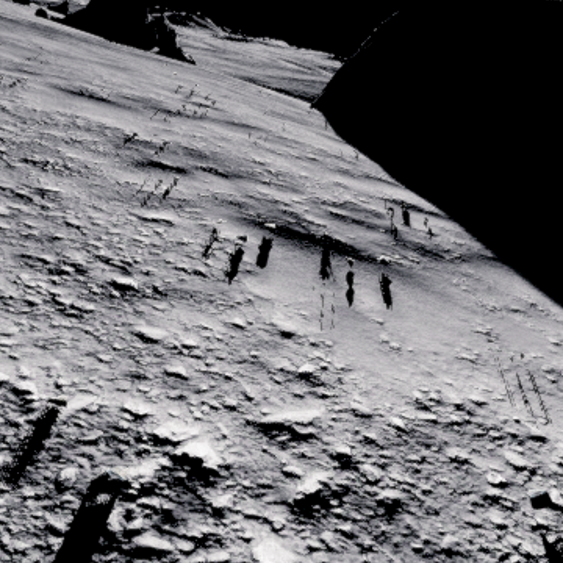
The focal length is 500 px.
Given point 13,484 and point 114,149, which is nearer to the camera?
point 13,484

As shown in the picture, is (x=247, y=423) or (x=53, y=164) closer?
(x=247, y=423)

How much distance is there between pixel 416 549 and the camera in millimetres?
1123

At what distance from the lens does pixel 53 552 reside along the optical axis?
3.06 ft

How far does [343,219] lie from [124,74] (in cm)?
655

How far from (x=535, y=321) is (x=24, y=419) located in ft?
8.23

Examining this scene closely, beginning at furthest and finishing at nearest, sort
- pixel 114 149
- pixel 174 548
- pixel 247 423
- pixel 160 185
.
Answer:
pixel 114 149 → pixel 160 185 → pixel 247 423 → pixel 174 548

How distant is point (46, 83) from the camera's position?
233 inches

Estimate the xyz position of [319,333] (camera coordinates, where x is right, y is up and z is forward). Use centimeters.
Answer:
(15, -19, 194)

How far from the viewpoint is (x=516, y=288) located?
3.21 metres

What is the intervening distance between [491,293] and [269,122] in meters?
5.48

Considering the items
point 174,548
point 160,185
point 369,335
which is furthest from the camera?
point 160,185

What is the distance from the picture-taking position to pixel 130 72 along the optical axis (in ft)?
29.0

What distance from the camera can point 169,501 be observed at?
109 cm

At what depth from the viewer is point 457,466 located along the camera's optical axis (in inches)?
55.6

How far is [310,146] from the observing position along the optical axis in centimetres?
637

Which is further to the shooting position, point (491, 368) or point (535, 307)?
point (535, 307)

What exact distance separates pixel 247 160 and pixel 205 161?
583 millimetres

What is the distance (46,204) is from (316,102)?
12.2 meters

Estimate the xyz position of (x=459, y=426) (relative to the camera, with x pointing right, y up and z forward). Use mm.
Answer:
(566, -452, 1598)

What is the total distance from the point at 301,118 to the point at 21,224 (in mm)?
8584

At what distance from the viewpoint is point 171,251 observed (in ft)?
7.60

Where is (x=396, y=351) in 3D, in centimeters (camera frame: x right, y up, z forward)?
(46, -27, 197)
